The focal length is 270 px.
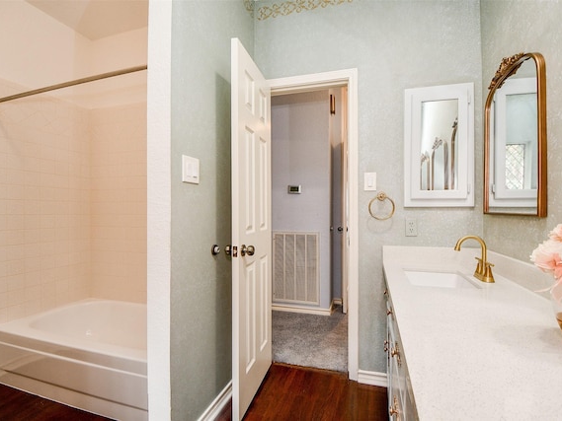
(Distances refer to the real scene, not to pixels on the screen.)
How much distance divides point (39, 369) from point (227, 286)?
1.22m

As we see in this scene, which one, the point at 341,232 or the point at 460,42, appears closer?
the point at 460,42

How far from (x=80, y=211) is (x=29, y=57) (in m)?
1.17

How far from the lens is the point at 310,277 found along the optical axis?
298 centimetres

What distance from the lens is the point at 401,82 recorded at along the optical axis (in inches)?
67.1

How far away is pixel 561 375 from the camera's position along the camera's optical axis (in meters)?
0.49

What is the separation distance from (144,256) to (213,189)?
1158 mm

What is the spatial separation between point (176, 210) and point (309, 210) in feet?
6.44

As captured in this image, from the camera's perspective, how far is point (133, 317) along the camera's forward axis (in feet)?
7.20

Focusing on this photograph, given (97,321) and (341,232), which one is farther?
(341,232)

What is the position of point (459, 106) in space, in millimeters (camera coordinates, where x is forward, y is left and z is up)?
(1591, -1091, 632)

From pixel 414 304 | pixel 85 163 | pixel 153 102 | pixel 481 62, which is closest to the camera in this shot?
pixel 414 304

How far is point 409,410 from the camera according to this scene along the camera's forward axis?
0.60 metres

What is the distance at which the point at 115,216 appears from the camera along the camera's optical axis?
2.30 meters

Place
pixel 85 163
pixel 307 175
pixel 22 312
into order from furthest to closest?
pixel 307 175 > pixel 85 163 > pixel 22 312

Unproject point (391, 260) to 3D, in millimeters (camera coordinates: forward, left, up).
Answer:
(1664, -701, -318)

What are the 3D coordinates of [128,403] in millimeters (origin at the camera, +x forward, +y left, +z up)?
(1446, 804, -1027)

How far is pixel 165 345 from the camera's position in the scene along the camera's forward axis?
115cm

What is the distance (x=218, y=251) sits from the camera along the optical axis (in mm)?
1493

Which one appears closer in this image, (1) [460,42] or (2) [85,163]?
(1) [460,42]

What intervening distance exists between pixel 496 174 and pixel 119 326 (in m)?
2.84

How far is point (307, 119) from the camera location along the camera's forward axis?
9.78ft

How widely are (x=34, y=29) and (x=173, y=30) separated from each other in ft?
5.52
